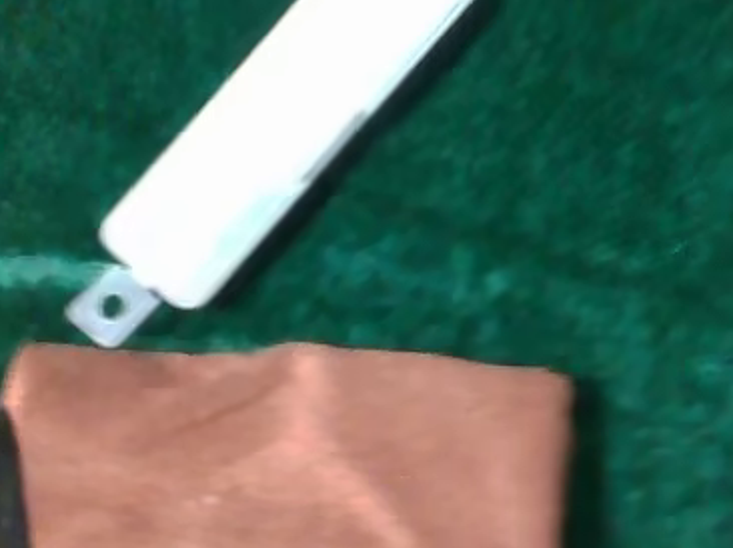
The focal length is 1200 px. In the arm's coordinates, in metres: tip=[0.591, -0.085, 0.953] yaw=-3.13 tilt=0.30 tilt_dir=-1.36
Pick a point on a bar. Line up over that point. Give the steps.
Bar: pixel (293, 107)
Going straight down, the gripper lands at: (510, 200)
Gap right in the picture ≈ -0.060 m
Gap up in the picture ≈ 0.028 m
Picture right, in the arm's axes = (cos(yaw), sin(yaw)) = (cos(-3.13), sin(-3.13)) = (-1.000, -0.012)
Picture up, in the arm's axes = (-sin(yaw), cos(yaw)) = (0.012, -1.000)
Move = gap right × picture right + gap up × picture up = -0.060 × (-1.000, -0.012) + 0.028 × (0.012, -1.000) = (0.060, -0.027) m
Goal = tip + move = (0.591, -0.085) + (0.060, -0.027) = (0.651, -0.112) m
Length of the move = √(0.060² + (-0.027)²) = 0.066 m
Lined up already (within 0.02 m)? 0.066 ≥ 0.02, so no
